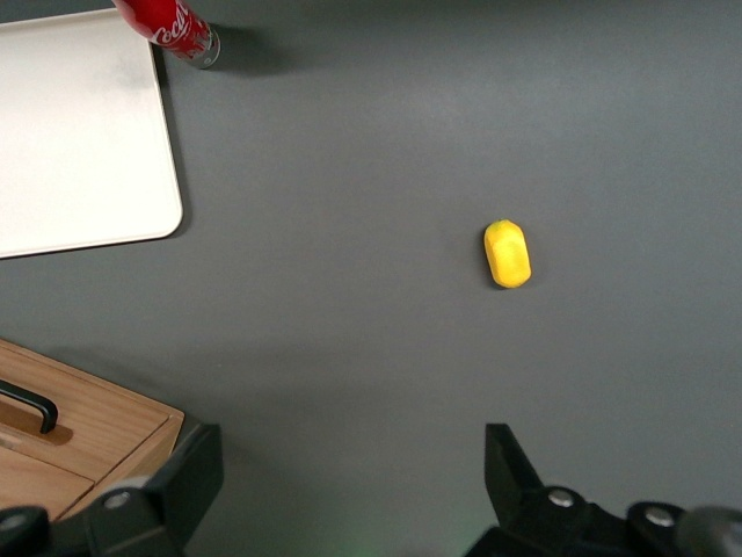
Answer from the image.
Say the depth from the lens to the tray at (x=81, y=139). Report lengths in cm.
54.4 centimetres.
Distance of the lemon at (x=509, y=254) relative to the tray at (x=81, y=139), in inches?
21.1 inches.
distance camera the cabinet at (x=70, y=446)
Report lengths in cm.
47.6 centimetres.
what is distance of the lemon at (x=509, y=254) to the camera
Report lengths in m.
0.514 metres.
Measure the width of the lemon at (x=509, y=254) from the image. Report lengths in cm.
4.9 centimetres.
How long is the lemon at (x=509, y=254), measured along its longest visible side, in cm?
8.3 centimetres.
